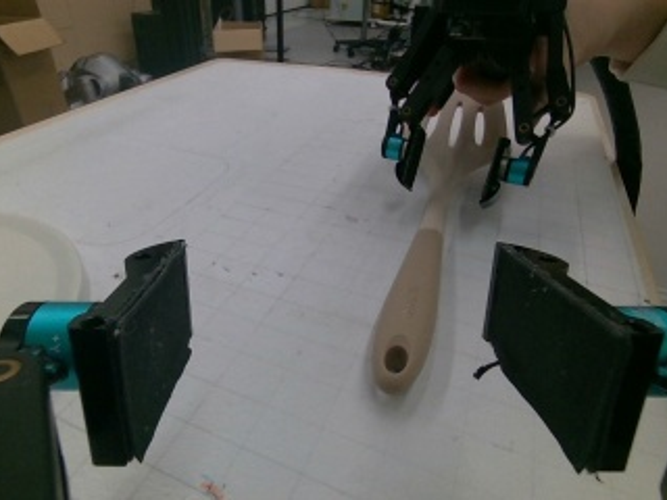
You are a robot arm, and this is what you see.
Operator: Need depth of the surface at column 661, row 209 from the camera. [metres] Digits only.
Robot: 1.345
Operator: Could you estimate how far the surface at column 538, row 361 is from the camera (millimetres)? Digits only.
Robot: 88
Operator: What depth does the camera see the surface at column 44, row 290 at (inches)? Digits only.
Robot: 8.3
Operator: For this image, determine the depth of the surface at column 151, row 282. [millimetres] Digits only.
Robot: 81
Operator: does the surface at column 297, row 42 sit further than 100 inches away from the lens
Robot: yes
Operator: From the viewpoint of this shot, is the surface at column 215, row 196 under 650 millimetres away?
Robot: yes
